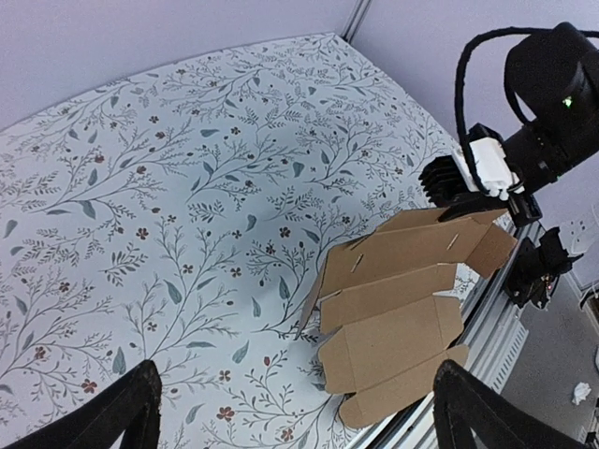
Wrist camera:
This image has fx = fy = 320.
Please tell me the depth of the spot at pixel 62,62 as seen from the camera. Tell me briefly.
Looks like 0.390 meters.
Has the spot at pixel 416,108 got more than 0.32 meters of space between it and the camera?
Yes
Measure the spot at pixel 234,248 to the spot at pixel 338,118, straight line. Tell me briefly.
0.353 meters or so.
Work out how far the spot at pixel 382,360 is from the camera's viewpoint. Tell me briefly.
Estimated at 0.372 meters.
